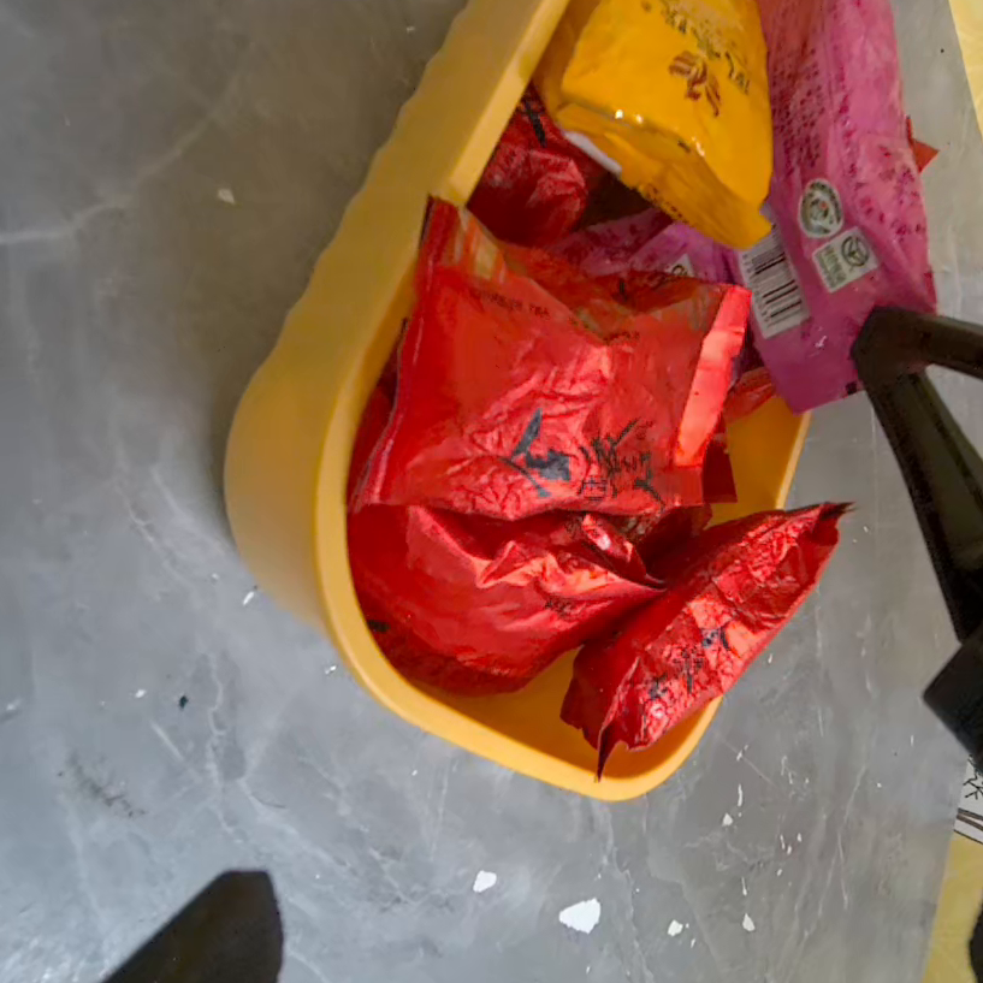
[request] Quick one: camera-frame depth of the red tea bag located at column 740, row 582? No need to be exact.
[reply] 8 inches
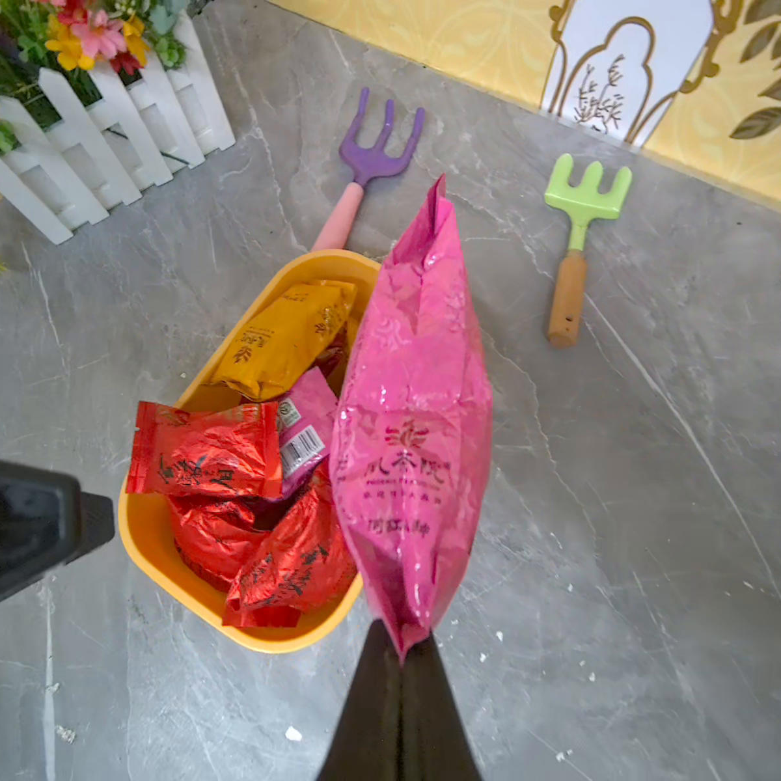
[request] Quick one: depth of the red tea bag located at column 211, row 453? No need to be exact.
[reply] 10 inches
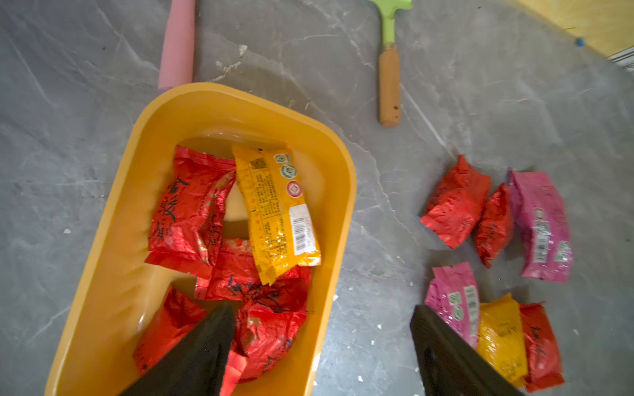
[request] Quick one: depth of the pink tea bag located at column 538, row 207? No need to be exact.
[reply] 11 inches
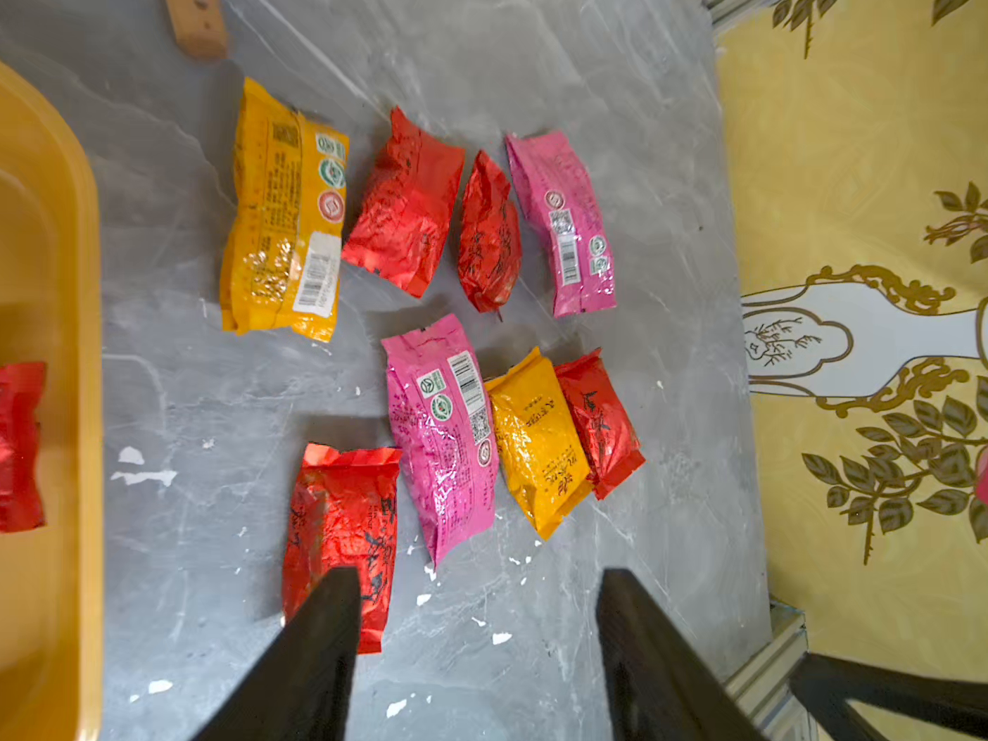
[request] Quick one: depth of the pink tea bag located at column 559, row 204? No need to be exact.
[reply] 13 inches
